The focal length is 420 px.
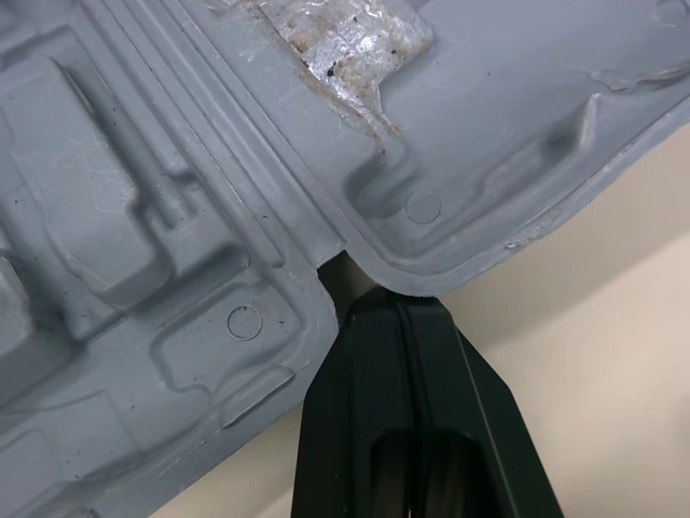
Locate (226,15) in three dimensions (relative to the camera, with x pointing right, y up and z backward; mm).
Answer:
(-28, 57, -98)

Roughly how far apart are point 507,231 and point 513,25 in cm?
5.4

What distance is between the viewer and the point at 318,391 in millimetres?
66

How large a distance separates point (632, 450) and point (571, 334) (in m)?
0.03

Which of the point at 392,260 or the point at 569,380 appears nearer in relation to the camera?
the point at 392,260

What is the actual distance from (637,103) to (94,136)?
4.54 inches

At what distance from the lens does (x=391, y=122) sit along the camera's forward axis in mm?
95

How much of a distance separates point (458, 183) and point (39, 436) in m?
0.10

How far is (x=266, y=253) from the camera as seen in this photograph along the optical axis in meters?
0.09

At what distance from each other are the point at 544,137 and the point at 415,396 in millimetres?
64

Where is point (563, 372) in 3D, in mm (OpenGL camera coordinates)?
(54, -28, -104)

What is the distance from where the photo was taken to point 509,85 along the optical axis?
97mm

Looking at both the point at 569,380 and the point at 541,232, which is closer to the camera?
the point at 541,232

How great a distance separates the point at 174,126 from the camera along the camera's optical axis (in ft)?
0.30

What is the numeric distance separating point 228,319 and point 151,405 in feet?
0.08

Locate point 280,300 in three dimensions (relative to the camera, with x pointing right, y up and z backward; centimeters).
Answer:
(-1.4, -0.9, -8.9)

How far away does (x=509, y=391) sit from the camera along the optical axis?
64mm

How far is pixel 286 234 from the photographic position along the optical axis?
0.281 feet

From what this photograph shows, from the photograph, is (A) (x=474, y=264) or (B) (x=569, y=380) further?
(B) (x=569, y=380)

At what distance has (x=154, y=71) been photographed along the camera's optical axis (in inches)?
3.77

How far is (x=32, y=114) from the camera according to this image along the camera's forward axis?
0.305 feet
